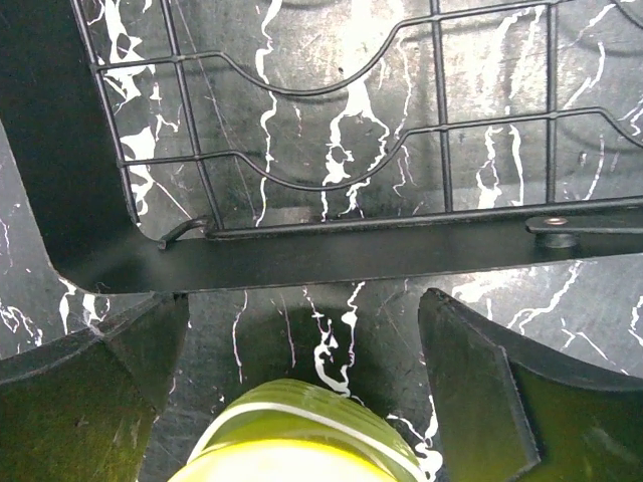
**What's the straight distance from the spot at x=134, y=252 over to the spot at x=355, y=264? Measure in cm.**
About 9.9 cm, straight-line.

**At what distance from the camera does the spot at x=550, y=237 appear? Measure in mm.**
148 mm.

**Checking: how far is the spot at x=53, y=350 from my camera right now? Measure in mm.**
Maybe 89 mm.

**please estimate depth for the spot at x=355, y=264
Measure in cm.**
15.2 cm from the camera.

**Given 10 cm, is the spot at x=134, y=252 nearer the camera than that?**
No.

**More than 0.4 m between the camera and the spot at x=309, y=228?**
No.

